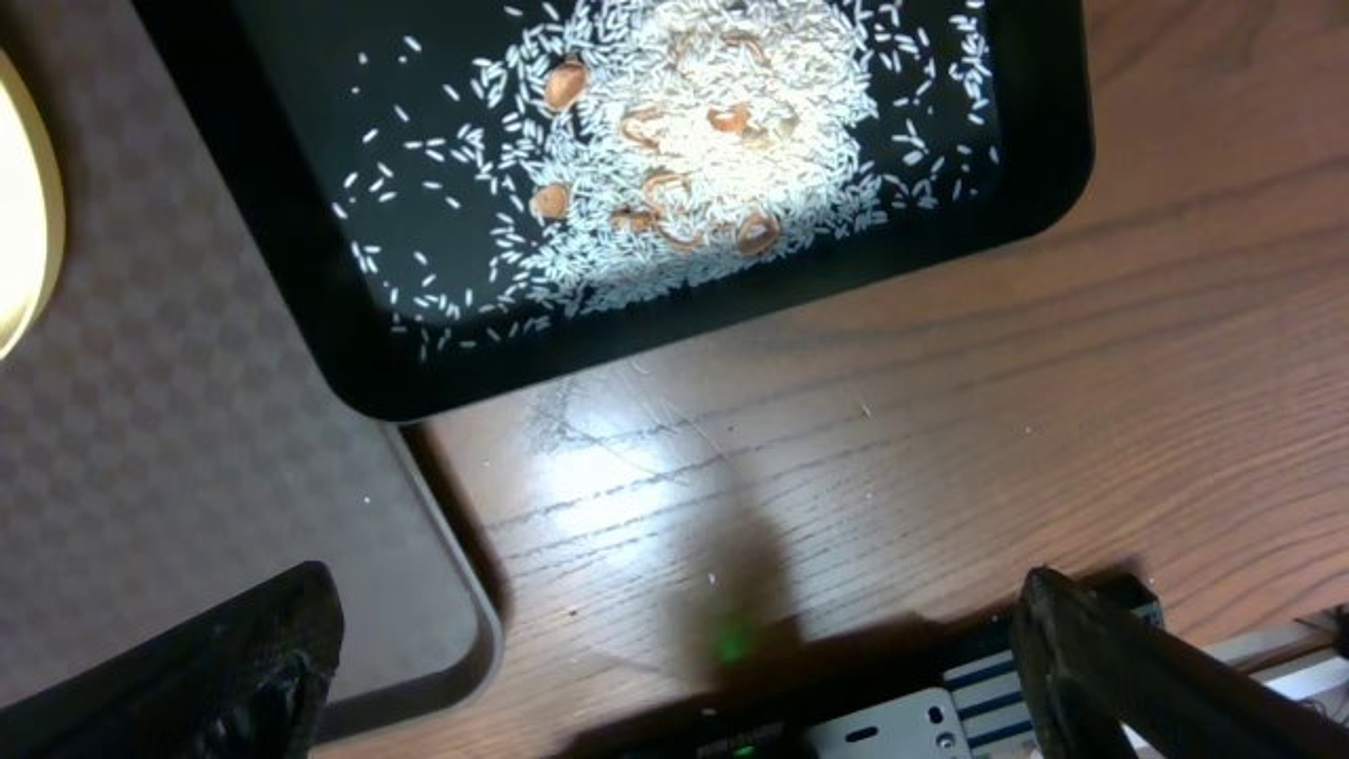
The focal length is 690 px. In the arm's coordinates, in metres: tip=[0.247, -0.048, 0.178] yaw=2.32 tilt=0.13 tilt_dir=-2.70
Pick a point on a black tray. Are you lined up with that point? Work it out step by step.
Black tray: at (256, 108)
Where the gripper would land: (653, 333)
Error right in the image: about -0.139 m
Error up in the image: about 0.080 m
Image right, in the arm's axes = (cos(yaw), sin(yaw)) = (cos(2.32), sin(2.32)) = (-0.681, 0.732)
Image up, in the arm's axes = (-sin(yaw), cos(yaw)) = (-0.732, -0.681)
Move = error right * image right + error up * image up = -0.139 * (-0.681, 0.732) + 0.080 * (-0.732, -0.681) = (0.036, -0.156) m
New position = tip + move = (0.247, -0.048) + (0.036, -0.156) = (0.283, -0.204) m
Length of the move = sqrt(0.036^2 + (-0.156)^2) = 0.160 m
Lined up (within 0.02 m)? 0.160 >= 0.02, so no
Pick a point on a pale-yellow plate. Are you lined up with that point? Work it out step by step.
Pale-yellow plate: at (30, 239)
Where the gripper would land: (653, 333)
Error right in the image: about -0.235 m
Error up in the image: about 0.034 m
Image right, in the arm's axes = (cos(yaw), sin(yaw)) = (cos(2.32), sin(2.32)) = (-0.681, 0.732)
Image up, in the arm's axes = (-sin(yaw), cos(yaw)) = (-0.732, -0.681)
Move = error right * image right + error up * image up = -0.235 * (-0.681, 0.732) + 0.034 * (-0.732, -0.681) = (0.135, -0.195) m
New position = tip + move = (0.247, -0.048) + (0.135, -0.195) = (0.382, -0.243) m
Length of the move = sqrt(0.135^2 + (-0.195)^2) = 0.237 m
Lined up (within 0.02 m)? 0.237 >= 0.02, so no
